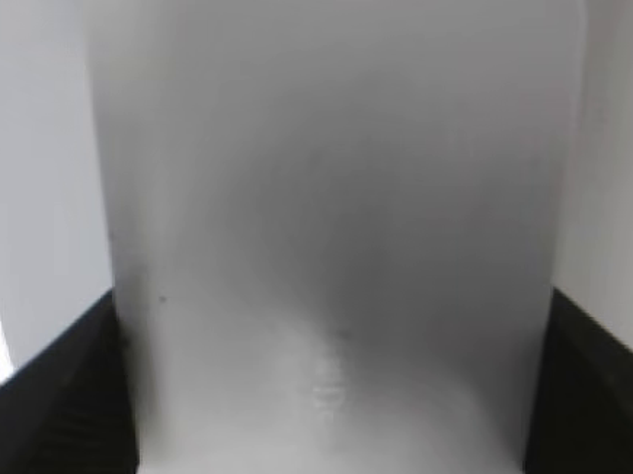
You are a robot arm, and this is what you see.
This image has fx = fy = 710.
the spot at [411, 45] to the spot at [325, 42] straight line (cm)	1
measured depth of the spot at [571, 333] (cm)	10
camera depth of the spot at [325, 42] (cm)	9
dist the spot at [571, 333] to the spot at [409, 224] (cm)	3
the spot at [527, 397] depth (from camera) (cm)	11
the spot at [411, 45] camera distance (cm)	9
